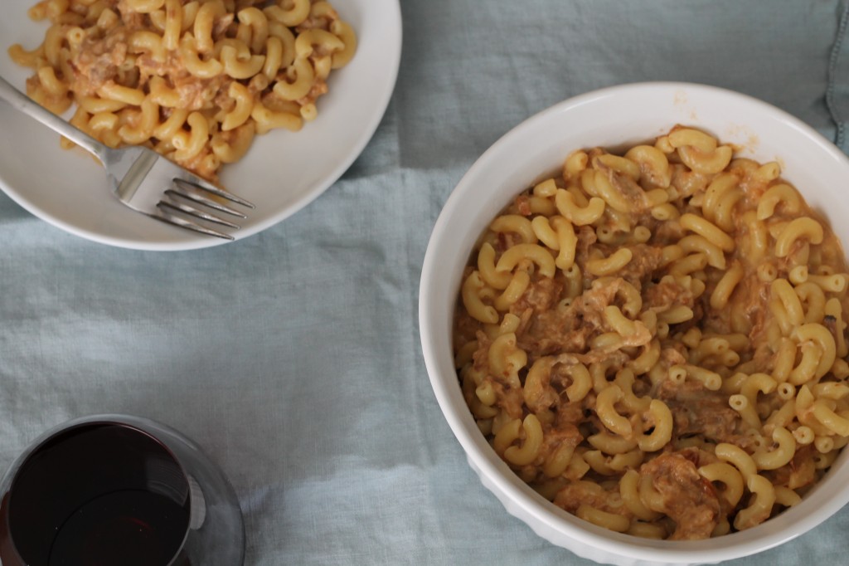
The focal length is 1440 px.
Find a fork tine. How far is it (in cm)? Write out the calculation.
Pixel: (188, 225)
Edges: (147, 214), (235, 239)
Span in the image = sqrt((235 - 147)**2 + (239 - 214)**2) = 91 px
Real span ~ 4.1 cm
Depth = focal length * real span / span in the image = 1440 * 4.1 / 91 = 64.9 cm
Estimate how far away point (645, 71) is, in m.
0.71
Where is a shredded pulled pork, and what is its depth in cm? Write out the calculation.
Pixel: (683, 495)
Edges: (662, 454), (707, 537)
Span in the image = sqrt((707 - 662)**2 + (537 - 454)**2) = 94 px
Real span ~ 3.7 cm
Depth = focal length * real span / span in the image = 1440 * 3.7 / 94 = 56.7 cm
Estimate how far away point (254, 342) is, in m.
0.66
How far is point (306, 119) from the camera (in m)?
0.68
